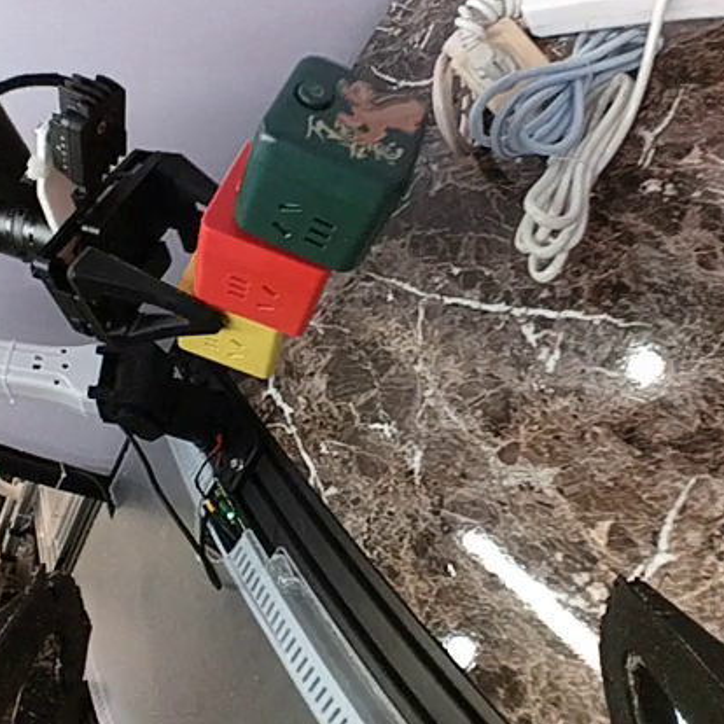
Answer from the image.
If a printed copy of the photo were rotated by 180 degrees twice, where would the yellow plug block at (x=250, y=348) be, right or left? Left.
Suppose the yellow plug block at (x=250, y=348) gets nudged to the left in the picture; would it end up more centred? No.
